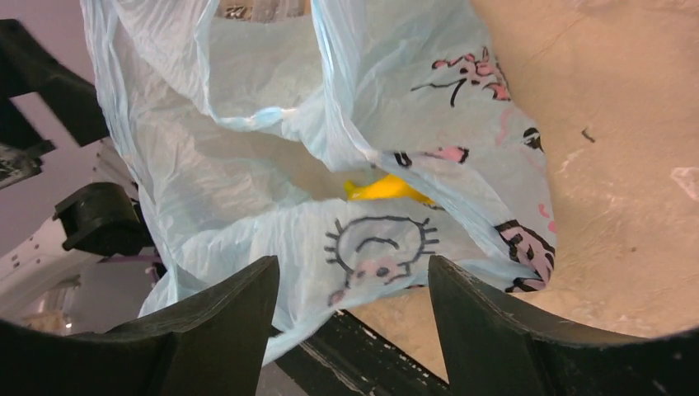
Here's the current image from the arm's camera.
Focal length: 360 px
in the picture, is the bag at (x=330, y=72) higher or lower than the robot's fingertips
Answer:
higher
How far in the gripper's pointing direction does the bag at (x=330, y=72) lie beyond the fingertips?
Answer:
~7.1 centimeters
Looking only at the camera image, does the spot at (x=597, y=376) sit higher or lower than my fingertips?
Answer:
lower
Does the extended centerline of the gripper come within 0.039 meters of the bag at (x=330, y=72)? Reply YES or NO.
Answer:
NO
